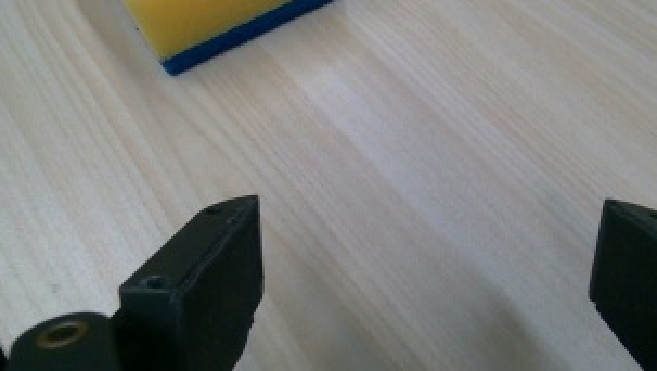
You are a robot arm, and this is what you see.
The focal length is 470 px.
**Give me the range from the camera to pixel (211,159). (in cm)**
15.0

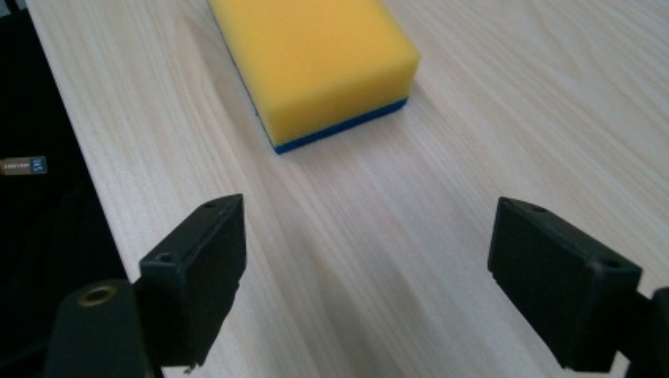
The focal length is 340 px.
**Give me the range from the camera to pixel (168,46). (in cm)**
18.3

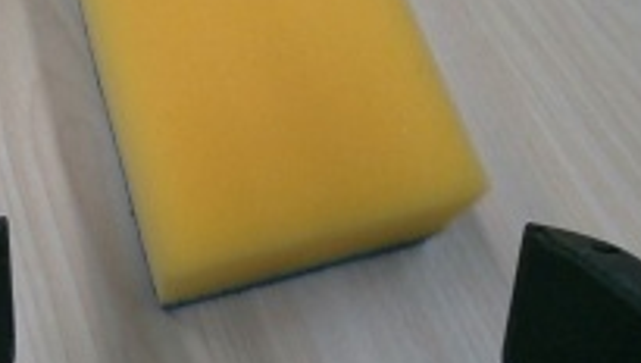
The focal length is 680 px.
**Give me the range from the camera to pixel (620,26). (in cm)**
21.2

